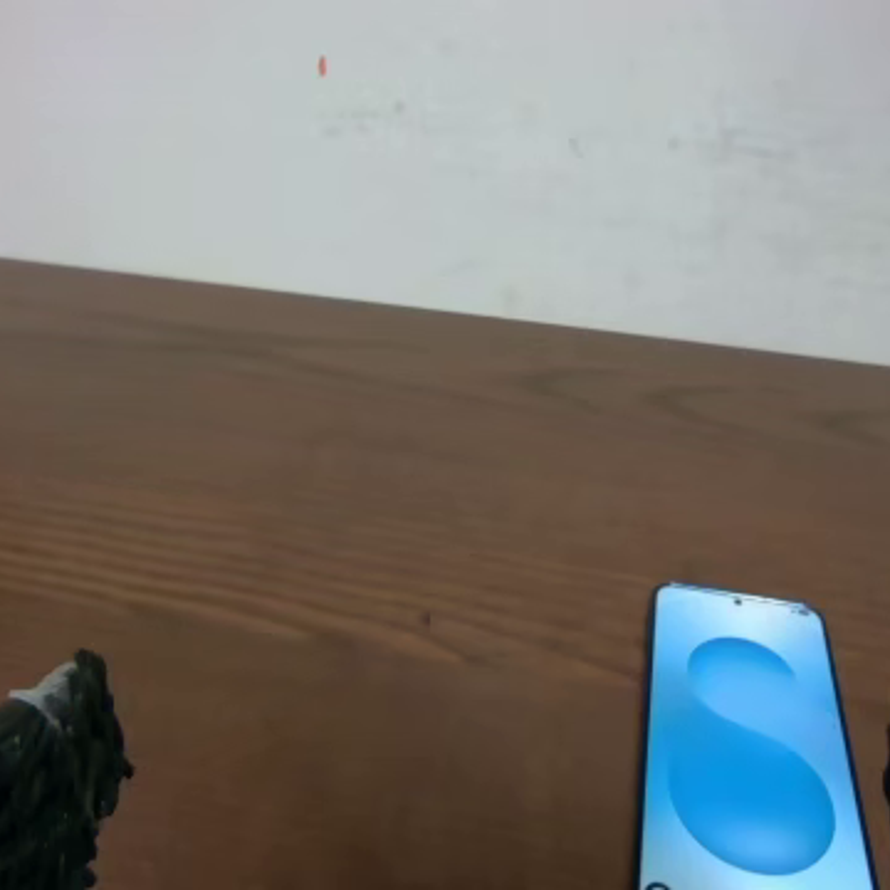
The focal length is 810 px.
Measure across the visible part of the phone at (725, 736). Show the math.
Real span ≈ 7.5 cm
Opposite edges: (646, 736), (846, 736)
Apparent span = 846 - 646 = 200 px
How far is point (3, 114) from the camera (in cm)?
57.6
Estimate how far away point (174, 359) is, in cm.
51.8
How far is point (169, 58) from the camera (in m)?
0.55
